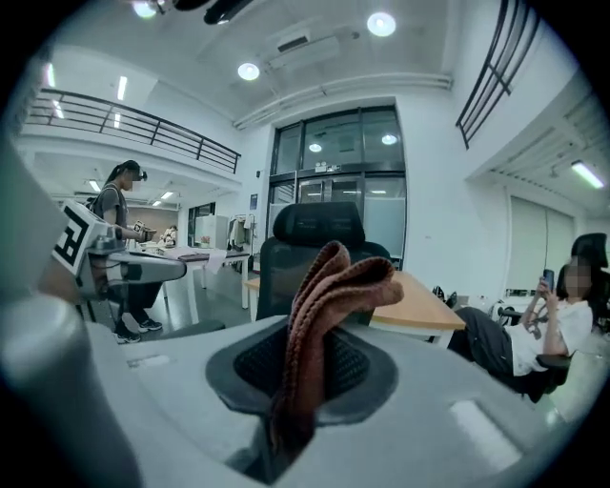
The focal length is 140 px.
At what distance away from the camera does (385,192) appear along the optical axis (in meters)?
2.711

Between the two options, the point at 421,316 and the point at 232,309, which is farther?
the point at 232,309

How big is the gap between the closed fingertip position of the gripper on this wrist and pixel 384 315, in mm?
480

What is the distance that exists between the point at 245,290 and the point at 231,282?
3.823 feet

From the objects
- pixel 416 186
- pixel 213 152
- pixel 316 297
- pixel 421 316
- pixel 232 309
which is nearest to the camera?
pixel 316 297

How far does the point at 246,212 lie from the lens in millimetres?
3878

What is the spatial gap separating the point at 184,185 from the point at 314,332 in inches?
211.81

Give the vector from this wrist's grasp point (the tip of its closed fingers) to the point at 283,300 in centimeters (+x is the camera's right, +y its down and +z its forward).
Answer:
(-7.9, 15.5, 43.0)

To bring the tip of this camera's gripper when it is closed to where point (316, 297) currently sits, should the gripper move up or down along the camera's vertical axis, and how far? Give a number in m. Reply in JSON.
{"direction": "up", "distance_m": 0.022}

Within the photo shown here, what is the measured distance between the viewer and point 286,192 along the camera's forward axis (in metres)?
3.730

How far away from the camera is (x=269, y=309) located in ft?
1.796

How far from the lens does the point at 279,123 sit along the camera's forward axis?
3502mm

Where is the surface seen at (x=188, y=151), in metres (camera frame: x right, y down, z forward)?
(-2.967, -2.428, 2.650)

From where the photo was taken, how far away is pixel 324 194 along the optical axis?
10.679ft

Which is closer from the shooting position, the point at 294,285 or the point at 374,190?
the point at 294,285

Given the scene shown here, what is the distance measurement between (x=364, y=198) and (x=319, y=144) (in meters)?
1.907

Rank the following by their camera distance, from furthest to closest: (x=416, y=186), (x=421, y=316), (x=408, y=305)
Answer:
1. (x=416, y=186)
2. (x=408, y=305)
3. (x=421, y=316)

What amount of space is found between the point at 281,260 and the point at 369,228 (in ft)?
8.968

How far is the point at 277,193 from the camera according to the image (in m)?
3.853

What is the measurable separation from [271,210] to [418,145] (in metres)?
3.844

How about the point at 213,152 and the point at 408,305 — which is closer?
the point at 408,305

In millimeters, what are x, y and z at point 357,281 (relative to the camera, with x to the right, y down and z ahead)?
(33, 22, 88)

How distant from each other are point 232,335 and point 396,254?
10.451 ft

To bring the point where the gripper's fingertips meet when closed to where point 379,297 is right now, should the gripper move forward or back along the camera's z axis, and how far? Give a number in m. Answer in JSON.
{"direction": "back", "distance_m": 0.027}

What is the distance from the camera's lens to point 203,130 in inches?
110.79

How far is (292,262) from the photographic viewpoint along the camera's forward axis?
0.562 m

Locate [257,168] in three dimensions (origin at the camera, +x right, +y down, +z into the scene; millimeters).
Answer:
(-1362, -2243, 3705)
